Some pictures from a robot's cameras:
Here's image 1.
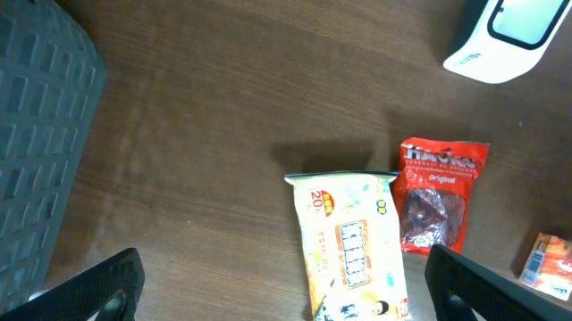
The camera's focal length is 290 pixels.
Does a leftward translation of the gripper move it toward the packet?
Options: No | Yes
No
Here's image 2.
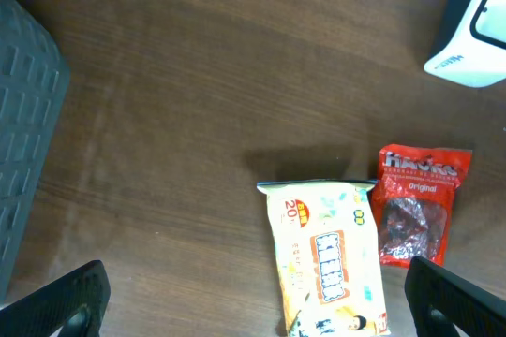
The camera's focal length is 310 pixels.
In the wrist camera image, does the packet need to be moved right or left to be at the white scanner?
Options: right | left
right
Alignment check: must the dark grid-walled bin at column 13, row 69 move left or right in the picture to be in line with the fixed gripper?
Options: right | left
right
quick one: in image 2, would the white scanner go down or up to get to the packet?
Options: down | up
down
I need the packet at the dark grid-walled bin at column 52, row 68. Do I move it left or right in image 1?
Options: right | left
left
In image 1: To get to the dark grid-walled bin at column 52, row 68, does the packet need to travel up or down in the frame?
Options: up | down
up
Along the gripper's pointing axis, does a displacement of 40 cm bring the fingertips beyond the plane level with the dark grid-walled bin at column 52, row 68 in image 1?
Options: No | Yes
Yes
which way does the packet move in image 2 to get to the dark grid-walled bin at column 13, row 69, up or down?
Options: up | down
up
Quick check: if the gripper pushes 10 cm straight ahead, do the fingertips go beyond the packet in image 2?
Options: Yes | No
No
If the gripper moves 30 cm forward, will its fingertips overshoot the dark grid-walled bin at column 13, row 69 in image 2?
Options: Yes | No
Yes
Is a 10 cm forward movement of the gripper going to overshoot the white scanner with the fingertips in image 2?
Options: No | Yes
No
